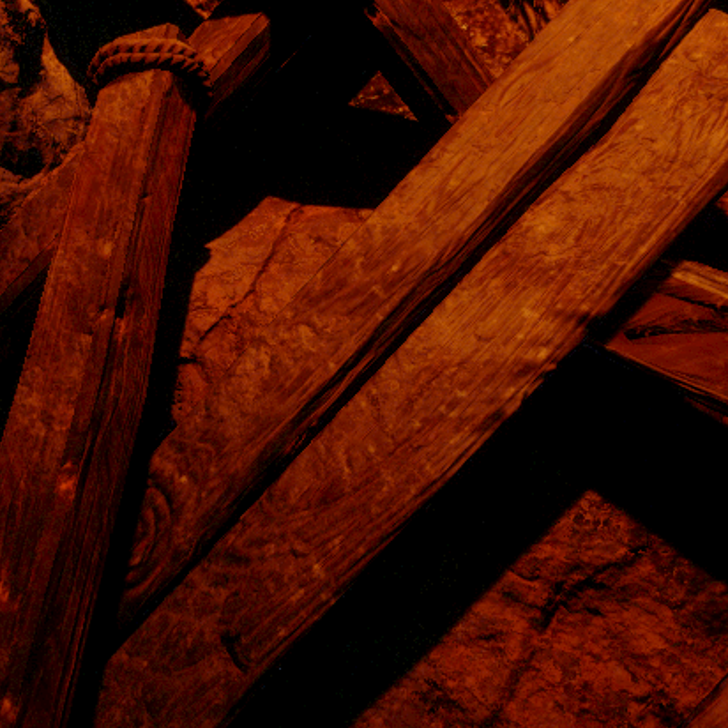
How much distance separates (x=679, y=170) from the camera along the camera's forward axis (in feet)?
3.77

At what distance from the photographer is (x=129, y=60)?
1.12 m

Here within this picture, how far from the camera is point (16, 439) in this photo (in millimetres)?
973

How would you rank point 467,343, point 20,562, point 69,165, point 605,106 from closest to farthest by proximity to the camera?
1. point 20,562
2. point 467,343
3. point 605,106
4. point 69,165

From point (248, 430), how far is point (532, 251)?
0.70m

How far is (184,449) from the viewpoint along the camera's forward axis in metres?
1.26

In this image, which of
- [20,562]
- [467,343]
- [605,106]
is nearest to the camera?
[20,562]

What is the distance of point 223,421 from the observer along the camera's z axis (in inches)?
49.5

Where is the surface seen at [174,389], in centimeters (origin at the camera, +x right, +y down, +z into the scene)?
(-54, 7, 157)

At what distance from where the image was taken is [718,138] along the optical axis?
1.15 metres

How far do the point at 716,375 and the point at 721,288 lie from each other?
0.17 m

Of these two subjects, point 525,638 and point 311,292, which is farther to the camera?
point 525,638

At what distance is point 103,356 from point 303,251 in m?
0.83

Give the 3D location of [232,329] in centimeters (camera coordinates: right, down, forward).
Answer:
(-38, -10, 159)

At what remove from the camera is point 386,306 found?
123 centimetres

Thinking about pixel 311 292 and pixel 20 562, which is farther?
pixel 311 292

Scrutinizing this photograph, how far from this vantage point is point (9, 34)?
1334 mm

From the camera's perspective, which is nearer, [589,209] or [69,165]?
[589,209]

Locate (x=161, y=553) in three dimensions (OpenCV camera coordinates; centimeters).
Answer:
(-44, 40, 122)

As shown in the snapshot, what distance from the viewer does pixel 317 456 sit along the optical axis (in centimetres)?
118

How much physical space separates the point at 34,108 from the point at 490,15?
1.41 meters

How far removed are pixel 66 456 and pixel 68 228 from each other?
467mm

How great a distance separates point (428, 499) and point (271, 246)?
94 centimetres
